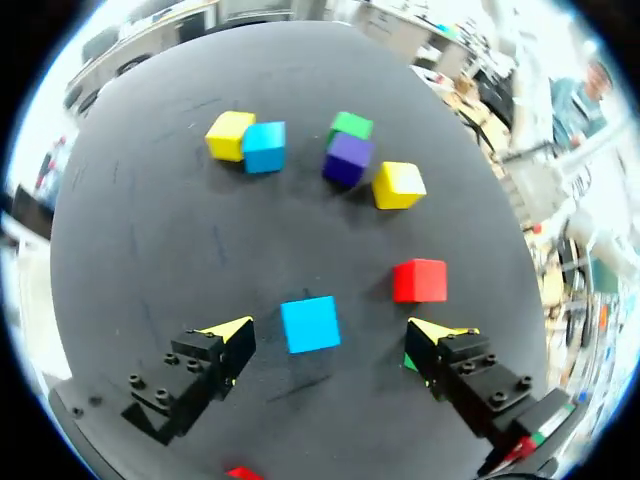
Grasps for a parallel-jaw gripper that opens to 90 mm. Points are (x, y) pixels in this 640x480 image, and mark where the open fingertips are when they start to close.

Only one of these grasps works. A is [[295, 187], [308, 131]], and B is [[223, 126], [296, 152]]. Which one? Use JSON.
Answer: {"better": "B", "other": "slips"}

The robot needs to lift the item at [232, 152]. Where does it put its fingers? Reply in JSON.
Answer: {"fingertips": [[199, 158], [255, 120]]}

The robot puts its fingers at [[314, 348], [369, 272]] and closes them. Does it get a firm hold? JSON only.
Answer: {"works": false, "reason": "finger_hits_object"}

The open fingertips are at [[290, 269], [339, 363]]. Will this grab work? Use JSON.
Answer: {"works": true}

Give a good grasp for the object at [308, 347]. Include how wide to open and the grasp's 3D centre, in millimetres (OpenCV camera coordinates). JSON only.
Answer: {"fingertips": [[269, 327], [344, 314]], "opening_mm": 53, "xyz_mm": [-15, 53, 137]}

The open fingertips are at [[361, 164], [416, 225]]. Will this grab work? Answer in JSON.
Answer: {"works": false, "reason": "blocked"}

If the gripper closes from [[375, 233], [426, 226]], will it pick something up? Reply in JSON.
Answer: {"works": false, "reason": "misses"}

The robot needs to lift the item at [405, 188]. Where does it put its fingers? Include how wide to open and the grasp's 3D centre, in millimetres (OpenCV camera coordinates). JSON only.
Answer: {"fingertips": [[362, 201], [423, 198]], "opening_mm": 66, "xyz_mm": [59, -40, 177]}

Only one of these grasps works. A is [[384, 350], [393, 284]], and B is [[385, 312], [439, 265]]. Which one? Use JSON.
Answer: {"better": "B", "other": "finger_hits_object"}

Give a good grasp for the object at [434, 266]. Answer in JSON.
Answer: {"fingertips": [[389, 316], [431, 254]]}

